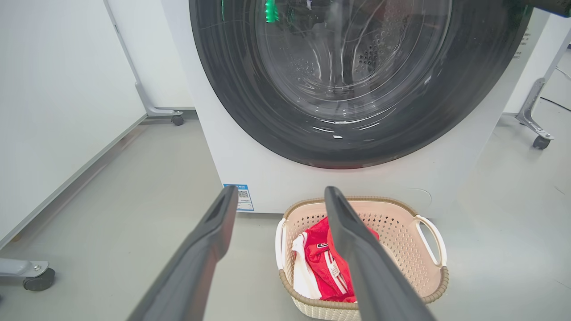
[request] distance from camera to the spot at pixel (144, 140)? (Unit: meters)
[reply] I'd say 1.05 m.
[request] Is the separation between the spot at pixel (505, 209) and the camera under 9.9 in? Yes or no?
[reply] No
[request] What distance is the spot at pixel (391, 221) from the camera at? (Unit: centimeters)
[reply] It's roughly 49 cm from the lens.
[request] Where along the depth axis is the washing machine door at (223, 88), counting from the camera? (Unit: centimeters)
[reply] The washing machine door at (223, 88) sits about 37 cm away.
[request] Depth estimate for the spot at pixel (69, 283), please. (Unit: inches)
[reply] About 20 in.
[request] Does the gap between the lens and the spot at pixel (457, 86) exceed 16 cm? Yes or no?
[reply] Yes
